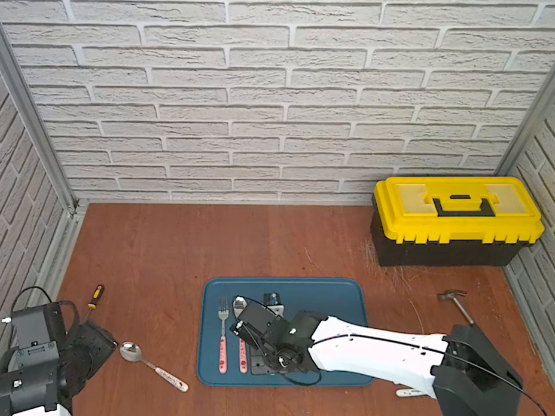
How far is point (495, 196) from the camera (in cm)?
101.6
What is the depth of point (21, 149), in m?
1.022
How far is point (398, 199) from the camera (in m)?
1.012
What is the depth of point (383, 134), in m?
1.095
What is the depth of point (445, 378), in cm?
47.3
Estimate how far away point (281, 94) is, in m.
1.007
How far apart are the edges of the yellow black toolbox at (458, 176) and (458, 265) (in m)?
0.220
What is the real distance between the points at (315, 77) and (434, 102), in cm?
29.3
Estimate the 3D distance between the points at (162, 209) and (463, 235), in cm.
77.7
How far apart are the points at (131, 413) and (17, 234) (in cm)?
49.5
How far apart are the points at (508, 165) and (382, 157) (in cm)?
32.3
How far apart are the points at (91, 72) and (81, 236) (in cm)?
42.6
